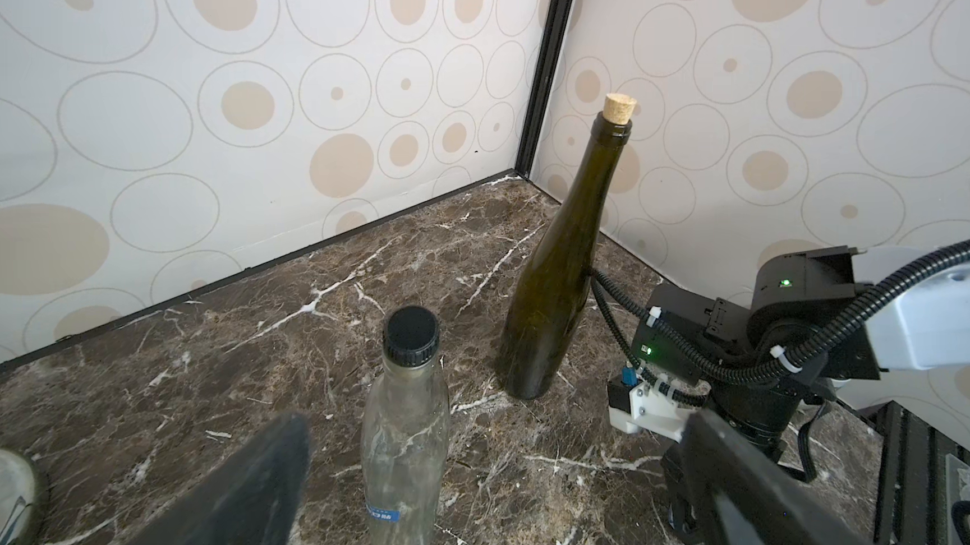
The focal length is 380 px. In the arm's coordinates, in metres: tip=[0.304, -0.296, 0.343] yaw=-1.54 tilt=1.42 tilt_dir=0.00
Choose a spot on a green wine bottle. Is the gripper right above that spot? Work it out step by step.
Green wine bottle: at (548, 291)
Spot straight below the gripper: below the picture
Gap right in the picture ≈ 0.080 m
Gap up in the picture ≈ 0.207 m
Picture right, in the arm's axes = (cos(yaw), sin(yaw)) = (cos(-1.54), sin(-1.54)) = (0.031, -1.000)
Picture up, in the arm's axes = (-sin(yaw), cos(yaw)) = (1.000, 0.031)
Move = gap right × picture right + gap up × picture up = 0.080 × (0.031, -1.000) + 0.207 × (1.000, 0.031) = (0.209, -0.074) m
Target = tip + move = (0.304, -0.296) + (0.209, -0.074) = (0.513, -0.370) m
Distance to move = √(0.209² + (-0.074)²) = 0.222 m
Lined up (within 0.02 m)? 0.222 ≥ 0.02, so no
